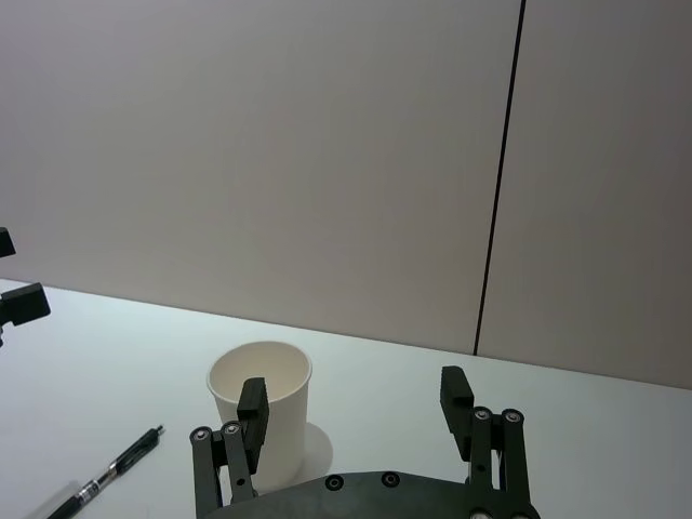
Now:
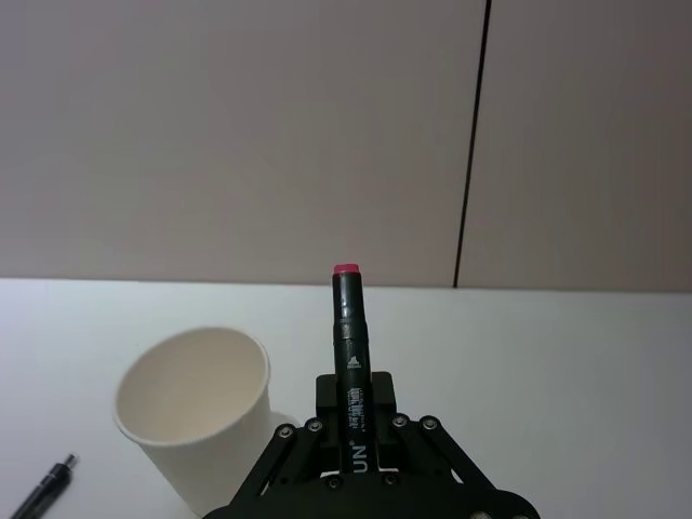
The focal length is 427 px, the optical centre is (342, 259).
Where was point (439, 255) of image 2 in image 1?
[462, 329]
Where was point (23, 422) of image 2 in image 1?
[132, 398]
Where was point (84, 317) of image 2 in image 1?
[182, 335]
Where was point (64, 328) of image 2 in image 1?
[167, 340]
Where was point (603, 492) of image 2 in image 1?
out of view
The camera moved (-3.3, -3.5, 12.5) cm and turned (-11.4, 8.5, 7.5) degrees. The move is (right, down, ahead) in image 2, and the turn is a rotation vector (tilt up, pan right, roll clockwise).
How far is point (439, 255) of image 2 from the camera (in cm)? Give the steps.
Same point in image 1: (462, 329)
Lens distortion: small
Without the rotation = (462, 329) rotated by (11.4, -8.5, -7.5) degrees = (397, 231)
Parallax in x = 397 - 439 = -42 px
Pixels from centre = 397 - 342 = 55 px
Depth = (focal length × move right - pixels from centre × move ahead) / parallax = (427 × (-3.3) - 55 × 12.5) / (-42) = (-1409.1 - 687.5) / (-42) = -2096.6 / (-42) = 49.9 cm
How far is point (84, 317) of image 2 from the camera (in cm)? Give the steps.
Same point in image 1: (182, 335)
Lens distortion: small
Without the rotation = (182, 335) rotated by (11.4, -8.5, -7.5) degrees = (116, 277)
Parallax in y = 277 - 317 = -40 px
Pixels from centre = 277 - 259 = 18 px
Depth = (focal length × move down - pixels from centre × move ahead) / parallax = (427 × (-3.5) - 18 × 12.5) / (-40) = (-1494.5 - 225) / (-40) = -1719.5 / (-40) = 43.0 cm
